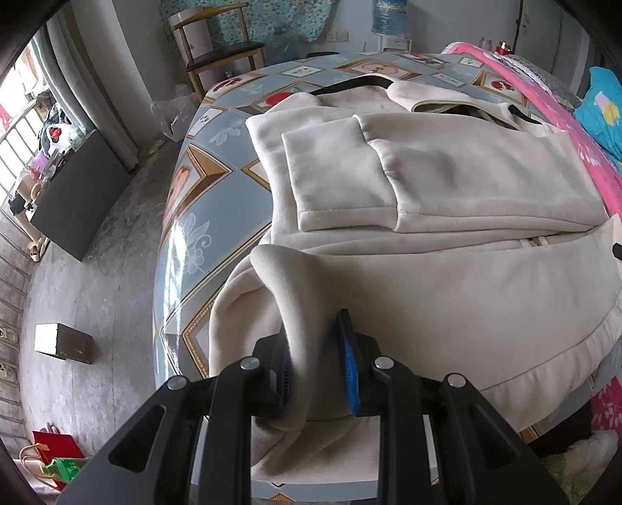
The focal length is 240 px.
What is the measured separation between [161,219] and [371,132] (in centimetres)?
94.0

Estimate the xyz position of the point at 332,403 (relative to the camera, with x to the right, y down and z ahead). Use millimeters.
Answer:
(10, 67, 98)

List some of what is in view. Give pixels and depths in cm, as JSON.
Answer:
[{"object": "beige sweatshirt", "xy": [447, 241], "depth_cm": 13.5}, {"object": "patterned table", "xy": [202, 202], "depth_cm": 19.0}]

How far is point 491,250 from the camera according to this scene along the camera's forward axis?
0.130m

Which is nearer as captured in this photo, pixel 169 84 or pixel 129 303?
pixel 129 303

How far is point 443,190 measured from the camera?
5.95 inches

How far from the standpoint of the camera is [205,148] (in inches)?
9.15

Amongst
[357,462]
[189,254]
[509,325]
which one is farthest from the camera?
[189,254]

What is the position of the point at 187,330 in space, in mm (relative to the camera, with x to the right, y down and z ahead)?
(-82, 46, 139)

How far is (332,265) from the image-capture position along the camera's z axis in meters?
0.126

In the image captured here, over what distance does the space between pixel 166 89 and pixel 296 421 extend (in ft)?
5.816

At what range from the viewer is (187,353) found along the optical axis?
133 mm

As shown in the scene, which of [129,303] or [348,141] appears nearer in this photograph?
[348,141]

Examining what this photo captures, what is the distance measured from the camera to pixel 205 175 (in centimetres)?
20.6

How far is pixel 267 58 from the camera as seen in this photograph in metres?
1.170

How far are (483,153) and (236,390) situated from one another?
274 millimetres

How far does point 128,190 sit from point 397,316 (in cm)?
141.2

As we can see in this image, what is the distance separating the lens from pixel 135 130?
111.4cm
